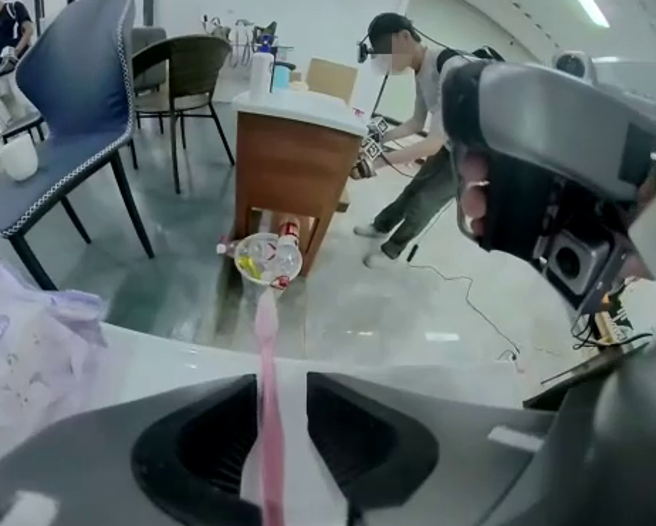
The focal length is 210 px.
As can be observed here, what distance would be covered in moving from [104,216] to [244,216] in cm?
67.1

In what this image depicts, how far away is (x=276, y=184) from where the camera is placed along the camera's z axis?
2.422 feet

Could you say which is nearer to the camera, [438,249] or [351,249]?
[351,249]

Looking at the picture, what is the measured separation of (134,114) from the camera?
12.95 inches

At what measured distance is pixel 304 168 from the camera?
27.18 inches

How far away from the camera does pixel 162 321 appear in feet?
1.693

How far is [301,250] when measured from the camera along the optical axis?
0.985 meters

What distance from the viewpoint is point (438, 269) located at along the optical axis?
1.613 metres

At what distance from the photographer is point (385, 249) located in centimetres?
142.7

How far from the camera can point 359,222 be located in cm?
162.5

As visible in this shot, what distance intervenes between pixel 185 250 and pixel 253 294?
13.13 inches

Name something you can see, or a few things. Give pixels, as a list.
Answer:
- pink toothbrush (267,451)
- blue chair (68,95)

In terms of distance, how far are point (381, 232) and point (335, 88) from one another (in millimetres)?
2233

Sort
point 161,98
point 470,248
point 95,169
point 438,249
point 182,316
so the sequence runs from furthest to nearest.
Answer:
1. point 470,248
2. point 438,249
3. point 161,98
4. point 182,316
5. point 95,169

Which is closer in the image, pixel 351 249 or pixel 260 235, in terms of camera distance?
pixel 260 235

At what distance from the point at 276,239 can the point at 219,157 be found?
84.1 cm

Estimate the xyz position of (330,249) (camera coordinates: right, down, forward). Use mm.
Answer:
(14, -85, 1342)

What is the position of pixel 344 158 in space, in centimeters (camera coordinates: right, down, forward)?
(6.1, -33.5, 66.2)
